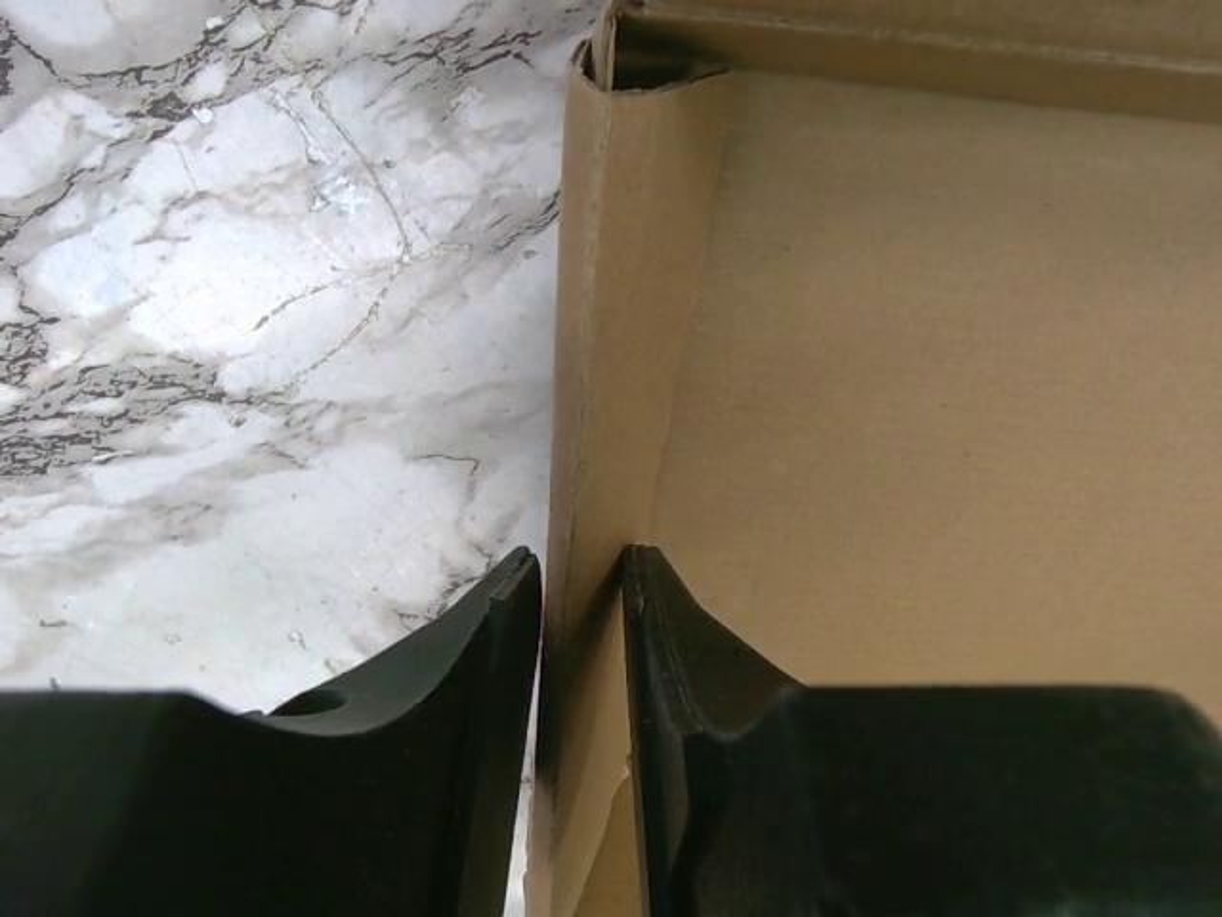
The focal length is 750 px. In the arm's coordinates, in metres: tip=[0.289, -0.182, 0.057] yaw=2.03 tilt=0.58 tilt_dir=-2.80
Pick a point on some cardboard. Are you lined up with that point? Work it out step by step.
Cardboard: pixel (888, 333)
Where the gripper would land: (581, 561)
Error right in the picture ≈ 0.069 m
Error up in the picture ≈ 0.042 m
Picture right, in the arm's axes = (cos(yaw), sin(yaw)) = (cos(2.03), sin(2.03)) = (-0.443, 0.896)
Picture up, in the arm's axes = (-sin(yaw), cos(yaw)) = (-0.896, -0.443)
Move = error right · picture right + error up · picture up = 0.069 · (-0.443, 0.896) + 0.042 · (-0.896, -0.443) = (-0.068, 0.043) m
Goal = tip + move = (0.289, -0.182) + (-0.068, 0.043) = (0.221, -0.139) m
Length of the move = √((-0.068)² + 0.043²) = 0.080 m
Lined up (within 0.02 m)? 0.080 ≥ 0.02, so no
